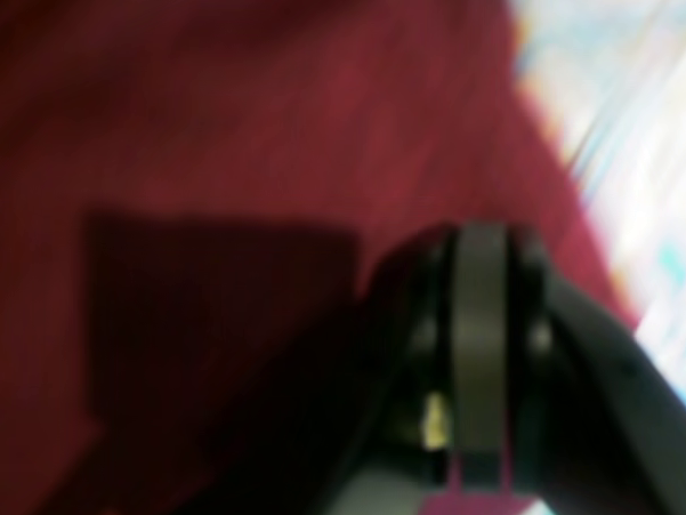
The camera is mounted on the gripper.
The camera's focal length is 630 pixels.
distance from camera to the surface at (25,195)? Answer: Roughly 14.3 cm.
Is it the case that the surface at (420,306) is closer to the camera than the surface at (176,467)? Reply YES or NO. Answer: YES.
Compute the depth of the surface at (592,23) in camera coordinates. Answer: Roughly 15.4 cm.
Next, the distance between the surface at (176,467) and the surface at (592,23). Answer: Roughly 14.5 cm.
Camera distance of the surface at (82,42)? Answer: Roughly 14.2 cm.
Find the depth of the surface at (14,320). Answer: Roughly 14.4 cm.
